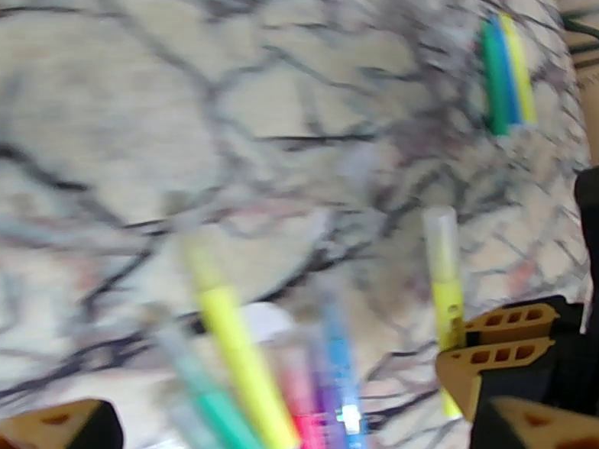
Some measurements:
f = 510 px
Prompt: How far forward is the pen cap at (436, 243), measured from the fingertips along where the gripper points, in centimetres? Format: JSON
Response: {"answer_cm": 13.1}

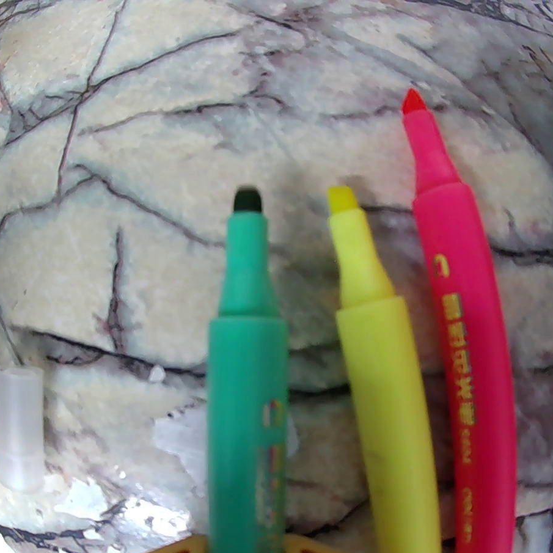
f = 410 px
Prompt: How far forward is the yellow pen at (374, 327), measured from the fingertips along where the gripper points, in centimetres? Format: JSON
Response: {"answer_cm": 1.0}

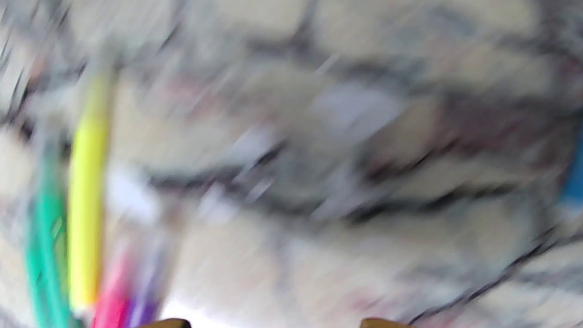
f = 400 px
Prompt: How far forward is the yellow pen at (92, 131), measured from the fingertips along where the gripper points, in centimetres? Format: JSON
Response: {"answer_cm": 9.0}

